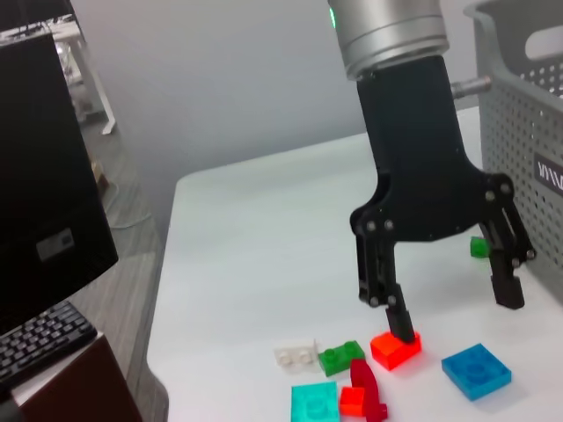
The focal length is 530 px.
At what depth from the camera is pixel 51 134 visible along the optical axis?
2.196ft

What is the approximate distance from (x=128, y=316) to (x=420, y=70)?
1585 mm

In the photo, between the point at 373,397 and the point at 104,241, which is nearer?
the point at 373,397

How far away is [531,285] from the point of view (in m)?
0.419

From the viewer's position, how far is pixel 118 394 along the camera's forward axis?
82.6cm

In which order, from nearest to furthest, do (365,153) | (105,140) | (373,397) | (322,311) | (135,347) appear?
1. (373,397)
2. (322,311)
3. (365,153)
4. (135,347)
5. (105,140)

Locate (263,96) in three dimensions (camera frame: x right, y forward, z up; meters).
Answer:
(-0.033, 0.764, 0.169)

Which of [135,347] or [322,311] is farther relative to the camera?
[135,347]

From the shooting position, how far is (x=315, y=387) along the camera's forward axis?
1.196 ft

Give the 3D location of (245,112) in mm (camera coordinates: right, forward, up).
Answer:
(-59, 776, 149)

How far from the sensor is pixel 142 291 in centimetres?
182.3

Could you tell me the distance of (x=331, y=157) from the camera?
2.356 ft

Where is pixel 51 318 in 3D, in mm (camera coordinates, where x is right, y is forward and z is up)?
(-361, 825, -160)

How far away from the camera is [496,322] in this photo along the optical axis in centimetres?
39.3

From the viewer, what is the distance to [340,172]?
0.673m

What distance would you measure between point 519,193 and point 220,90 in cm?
46.6

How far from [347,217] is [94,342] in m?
0.445

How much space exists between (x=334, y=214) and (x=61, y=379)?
45.4cm

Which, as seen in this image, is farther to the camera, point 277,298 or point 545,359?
point 277,298

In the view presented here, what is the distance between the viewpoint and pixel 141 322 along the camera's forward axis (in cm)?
167.4

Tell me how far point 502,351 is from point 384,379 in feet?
0.272

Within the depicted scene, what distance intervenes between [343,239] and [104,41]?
0.440m

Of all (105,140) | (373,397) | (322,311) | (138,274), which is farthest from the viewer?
(105,140)
